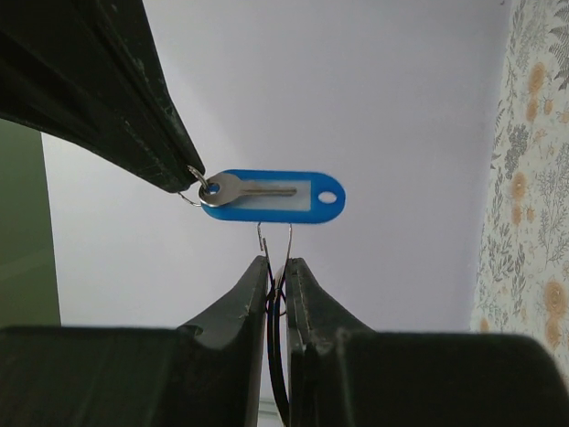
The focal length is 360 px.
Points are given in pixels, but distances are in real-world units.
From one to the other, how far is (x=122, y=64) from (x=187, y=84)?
646 millimetres

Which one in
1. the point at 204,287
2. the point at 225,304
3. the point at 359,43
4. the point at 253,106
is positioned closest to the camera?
the point at 225,304

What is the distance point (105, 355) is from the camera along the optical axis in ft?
0.103

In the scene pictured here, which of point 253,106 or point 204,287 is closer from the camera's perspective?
point 253,106

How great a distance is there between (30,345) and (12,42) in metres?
0.107

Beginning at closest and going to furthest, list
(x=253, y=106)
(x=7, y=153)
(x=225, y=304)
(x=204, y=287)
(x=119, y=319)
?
(x=225, y=304) < (x=253, y=106) < (x=204, y=287) < (x=119, y=319) < (x=7, y=153)

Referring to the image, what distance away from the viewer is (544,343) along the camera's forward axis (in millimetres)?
430

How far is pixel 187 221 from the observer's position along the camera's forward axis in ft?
2.479

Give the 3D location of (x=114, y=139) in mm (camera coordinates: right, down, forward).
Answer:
(-54, -23, 112)

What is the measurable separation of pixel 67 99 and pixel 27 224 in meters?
1.234

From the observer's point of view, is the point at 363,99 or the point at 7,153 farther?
the point at 7,153

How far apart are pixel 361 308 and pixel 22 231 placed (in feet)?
3.507

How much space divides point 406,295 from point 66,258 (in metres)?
0.769

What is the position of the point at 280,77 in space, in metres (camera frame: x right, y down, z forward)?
(-0.008, -0.255, 0.668)

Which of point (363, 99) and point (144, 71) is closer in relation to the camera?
point (144, 71)

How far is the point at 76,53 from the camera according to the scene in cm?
9.3

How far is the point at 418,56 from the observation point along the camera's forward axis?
62.6cm

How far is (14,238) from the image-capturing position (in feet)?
3.704

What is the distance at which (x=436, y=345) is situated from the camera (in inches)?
1.27

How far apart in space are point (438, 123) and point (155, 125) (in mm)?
637

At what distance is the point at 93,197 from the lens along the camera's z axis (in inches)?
30.60

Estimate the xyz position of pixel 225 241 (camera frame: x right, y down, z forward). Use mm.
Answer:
(-124, 60, 752)

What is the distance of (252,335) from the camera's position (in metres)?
0.068
